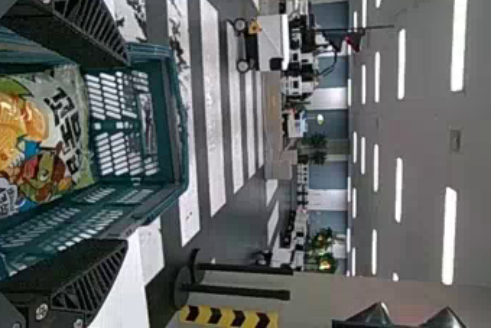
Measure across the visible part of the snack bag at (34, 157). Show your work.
Actual span ≈ 14.3 cm
Endpoints: (29, 75), (38, 203)
Apparent span = √((38 − 29)² + (203 − 75)²) = 128 px
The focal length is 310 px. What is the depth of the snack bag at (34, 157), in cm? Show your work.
Depth = focal length × actual span ÷ apparent span = 310 × 14.3 ÷ 128 = 34.6 cm
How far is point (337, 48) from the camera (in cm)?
614.4
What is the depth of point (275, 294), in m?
2.314
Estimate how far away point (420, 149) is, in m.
4.818
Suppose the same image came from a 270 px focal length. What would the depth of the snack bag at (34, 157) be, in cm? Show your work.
Depth = focal length × actual span ÷ apparent span = 270 × 14.3 ÷ 128 = 30.2 cm
